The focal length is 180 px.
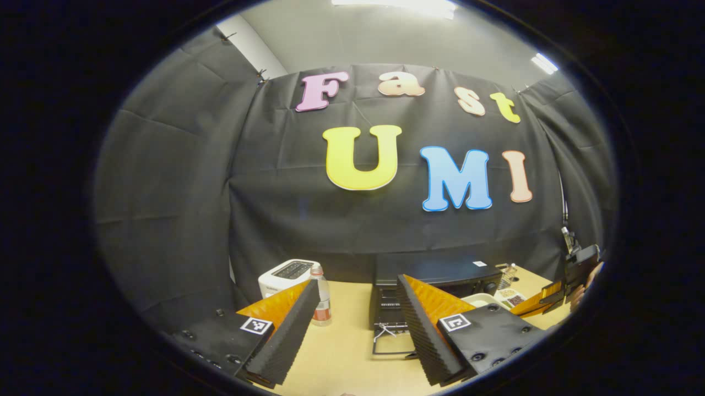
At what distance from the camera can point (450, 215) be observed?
67.8 cm

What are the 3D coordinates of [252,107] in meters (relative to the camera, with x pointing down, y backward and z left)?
(-0.679, -0.836, 0.637)

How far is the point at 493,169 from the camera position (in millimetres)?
658

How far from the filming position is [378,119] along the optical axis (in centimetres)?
77.4

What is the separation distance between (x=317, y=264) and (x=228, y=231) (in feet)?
1.697

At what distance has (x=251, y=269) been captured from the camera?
0.748 metres

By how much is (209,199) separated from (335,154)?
0.624 m

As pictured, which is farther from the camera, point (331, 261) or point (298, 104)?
point (298, 104)

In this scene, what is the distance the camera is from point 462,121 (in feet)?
2.325

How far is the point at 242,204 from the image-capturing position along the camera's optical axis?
2.521ft

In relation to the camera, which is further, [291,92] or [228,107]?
[291,92]

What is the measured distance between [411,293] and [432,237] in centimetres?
65.8

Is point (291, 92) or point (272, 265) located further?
point (291, 92)

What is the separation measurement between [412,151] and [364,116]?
12.33 inches

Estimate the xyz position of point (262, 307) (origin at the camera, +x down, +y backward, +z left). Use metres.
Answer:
(0.080, -0.085, 0.059)

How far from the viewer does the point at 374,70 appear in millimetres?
811

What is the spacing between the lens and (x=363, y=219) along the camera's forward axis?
0.720 metres

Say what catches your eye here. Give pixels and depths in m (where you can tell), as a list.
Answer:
- electric oven [435, 278]: 0.361 m
- table [341, 352]
